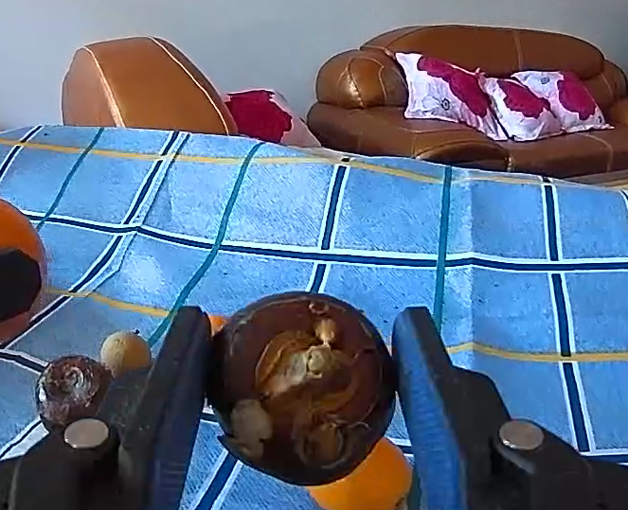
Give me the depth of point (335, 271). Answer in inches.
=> 15 in.
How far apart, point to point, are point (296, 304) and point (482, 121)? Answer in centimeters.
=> About 244 cm.
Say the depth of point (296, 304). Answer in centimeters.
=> Estimated at 12 cm.
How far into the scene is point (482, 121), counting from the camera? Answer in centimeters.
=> Somewhere near 238 cm.
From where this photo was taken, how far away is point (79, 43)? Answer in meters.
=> I'd estimate 2.30 m.
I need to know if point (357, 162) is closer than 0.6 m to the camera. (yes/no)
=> yes
